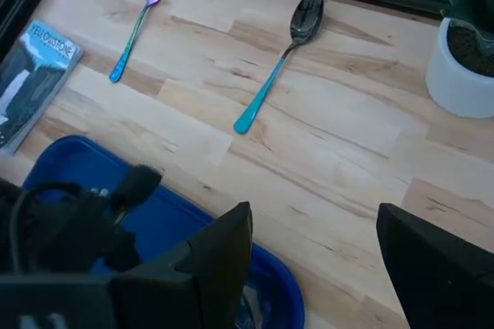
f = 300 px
1. What's the approach distance from the fingertips to the spoon seen at column 306, row 19?
about 325 mm
2. To line the tool tip up with the spoon seen at column 306, row 19, do you move up or down in the image?
up
